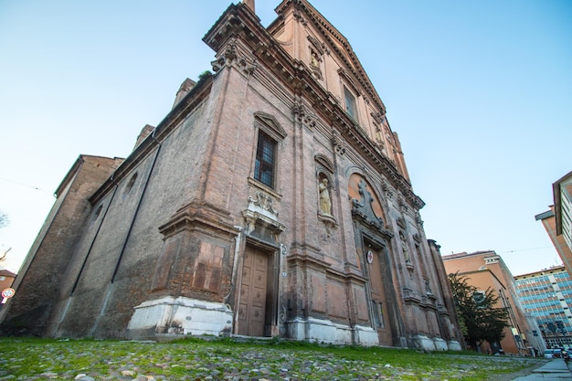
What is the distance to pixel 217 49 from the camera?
1066 centimetres

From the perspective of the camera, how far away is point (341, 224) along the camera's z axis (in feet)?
37.8

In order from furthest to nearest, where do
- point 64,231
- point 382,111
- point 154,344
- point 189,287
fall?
point 382,111 > point 64,231 > point 189,287 > point 154,344

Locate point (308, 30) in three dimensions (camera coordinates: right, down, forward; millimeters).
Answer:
(1370, -9788, 17422)

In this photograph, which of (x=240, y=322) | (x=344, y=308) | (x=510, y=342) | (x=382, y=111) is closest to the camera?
(x=240, y=322)

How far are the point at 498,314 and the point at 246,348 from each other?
27.4 m

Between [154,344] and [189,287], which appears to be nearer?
[154,344]

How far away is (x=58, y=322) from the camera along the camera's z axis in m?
11.9

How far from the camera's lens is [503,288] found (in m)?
44.1

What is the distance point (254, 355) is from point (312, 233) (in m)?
5.90

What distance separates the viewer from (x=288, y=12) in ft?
56.9

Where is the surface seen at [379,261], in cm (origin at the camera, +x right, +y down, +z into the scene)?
(471, 359, 1432)

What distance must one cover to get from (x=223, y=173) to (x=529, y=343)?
61225 mm

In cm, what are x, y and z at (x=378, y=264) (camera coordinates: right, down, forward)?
(464, 370, 1423)

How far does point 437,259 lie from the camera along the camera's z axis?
21.1m

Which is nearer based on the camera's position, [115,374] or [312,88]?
[115,374]

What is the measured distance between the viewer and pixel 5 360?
2719 mm

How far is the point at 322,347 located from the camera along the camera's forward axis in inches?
263

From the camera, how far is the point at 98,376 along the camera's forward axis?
2275mm

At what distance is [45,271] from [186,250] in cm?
1355

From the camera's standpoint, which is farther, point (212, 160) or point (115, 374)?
point (212, 160)

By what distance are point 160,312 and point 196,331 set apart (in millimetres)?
784

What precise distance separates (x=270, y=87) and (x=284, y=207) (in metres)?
5.12
